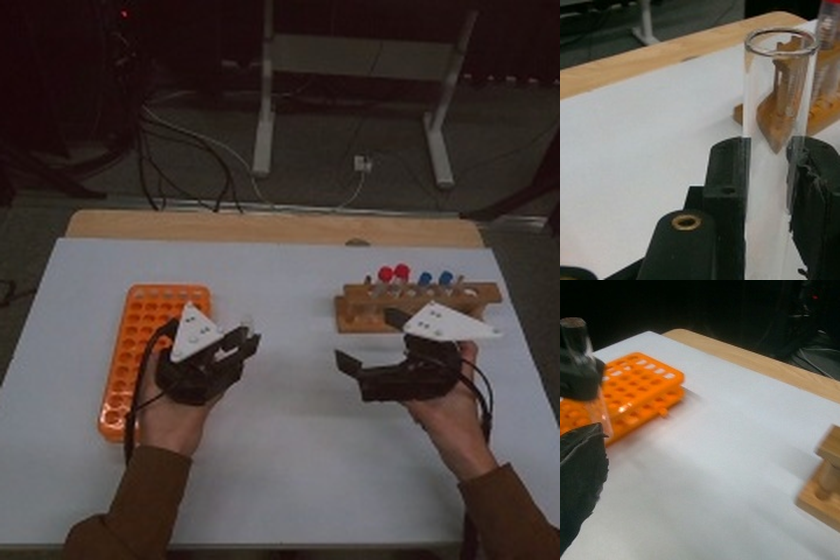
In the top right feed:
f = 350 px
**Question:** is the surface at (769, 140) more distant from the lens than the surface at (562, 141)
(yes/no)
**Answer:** no

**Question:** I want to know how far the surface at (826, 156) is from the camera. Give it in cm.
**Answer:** about 8.8 centimeters

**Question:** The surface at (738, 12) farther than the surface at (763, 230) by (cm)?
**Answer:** about 217.1 centimeters

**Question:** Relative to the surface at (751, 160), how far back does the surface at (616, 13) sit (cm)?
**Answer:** about 207.7 centimeters

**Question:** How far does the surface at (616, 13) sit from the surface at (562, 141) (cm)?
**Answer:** about 201.3 centimeters

